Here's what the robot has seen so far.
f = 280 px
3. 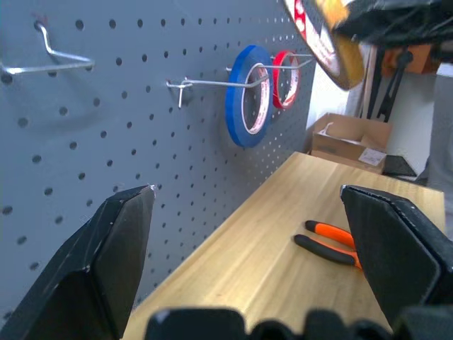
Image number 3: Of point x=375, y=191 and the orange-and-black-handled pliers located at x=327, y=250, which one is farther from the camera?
The orange-and-black-handled pliers located at x=327, y=250 is deeper.
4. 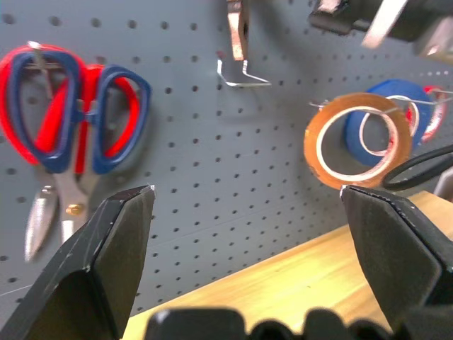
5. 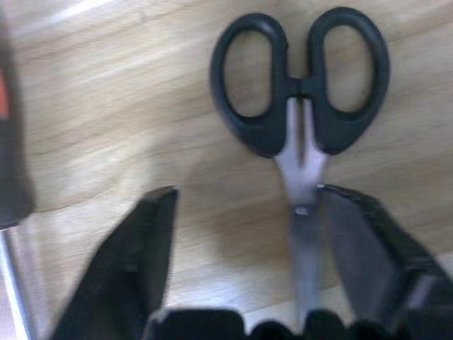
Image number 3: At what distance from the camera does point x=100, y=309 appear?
About 0.065 metres.
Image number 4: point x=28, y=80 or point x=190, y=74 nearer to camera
Point x=28, y=80 sits closer.
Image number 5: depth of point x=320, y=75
Point x=320, y=75 sits about 0.105 metres away.
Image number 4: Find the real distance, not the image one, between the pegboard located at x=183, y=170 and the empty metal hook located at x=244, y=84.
Around 0.106 metres, point to point.
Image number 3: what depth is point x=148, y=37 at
About 0.235 metres from the camera.
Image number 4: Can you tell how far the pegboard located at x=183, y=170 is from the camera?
I'd say 0.288 metres.
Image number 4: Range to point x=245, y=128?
Point x=245, y=128 sits about 0.302 metres away.
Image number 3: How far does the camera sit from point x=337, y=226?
Point x=337, y=226 sits about 0.426 metres away.
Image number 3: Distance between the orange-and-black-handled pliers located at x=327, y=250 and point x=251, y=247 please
About 0.102 metres.
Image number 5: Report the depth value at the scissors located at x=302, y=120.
The depth is 0.109 metres.
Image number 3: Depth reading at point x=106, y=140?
Depth: 0.231 metres.
